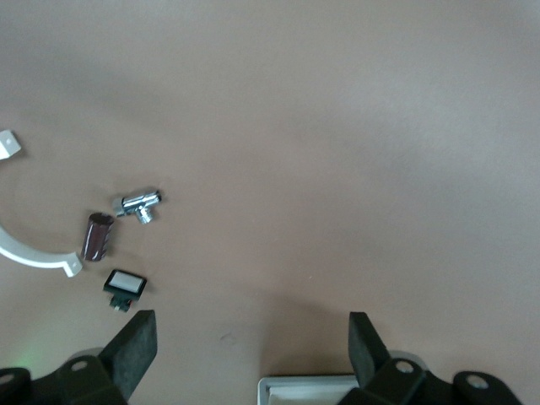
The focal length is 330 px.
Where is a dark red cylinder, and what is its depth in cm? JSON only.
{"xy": [98, 237], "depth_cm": 42.1}
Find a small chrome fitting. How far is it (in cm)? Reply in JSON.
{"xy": [139, 203], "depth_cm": 40.9}
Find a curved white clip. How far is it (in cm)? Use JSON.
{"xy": [34, 254], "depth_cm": 44.5}
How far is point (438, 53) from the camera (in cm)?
36.9
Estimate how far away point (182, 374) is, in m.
0.56
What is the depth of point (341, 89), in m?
0.38
